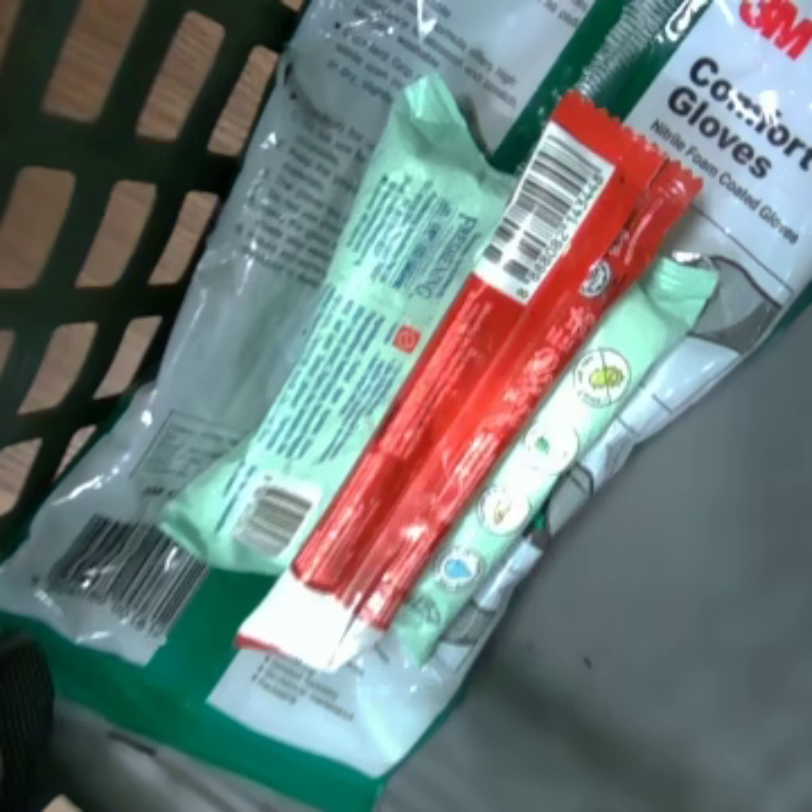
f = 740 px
Operator: Suppose a camera move to centre the green package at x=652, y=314 is too small. Which side of centre will the green package still be on, right or left?
Robot: Right
Operator: If I slice the image with a vertical cut through the gripper, which piece, right or left, would not contain the green package?
Robot: Left
